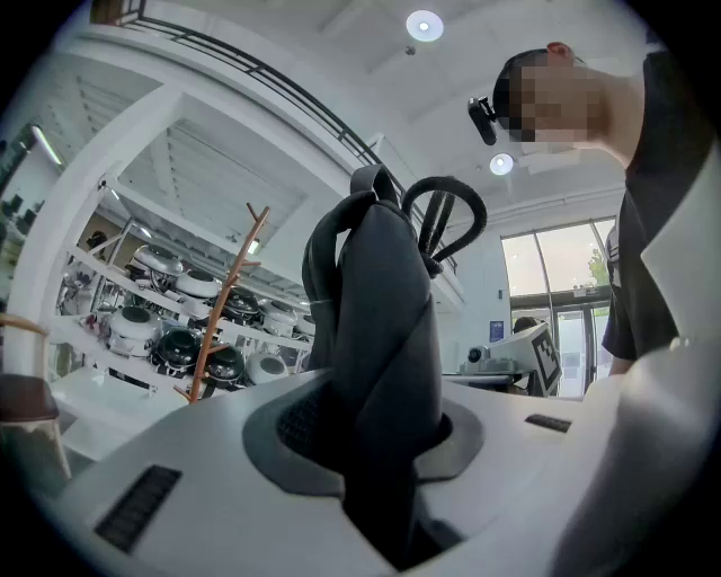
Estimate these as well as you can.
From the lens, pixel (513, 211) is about 333.0 centimeters away.
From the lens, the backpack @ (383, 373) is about 7.4 centimeters away.
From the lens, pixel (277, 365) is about 115.1 centimeters away.
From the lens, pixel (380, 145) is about 276.2 centimeters away.
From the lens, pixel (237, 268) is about 64.1 centimeters away.
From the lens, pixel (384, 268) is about 8.4 centimeters away.
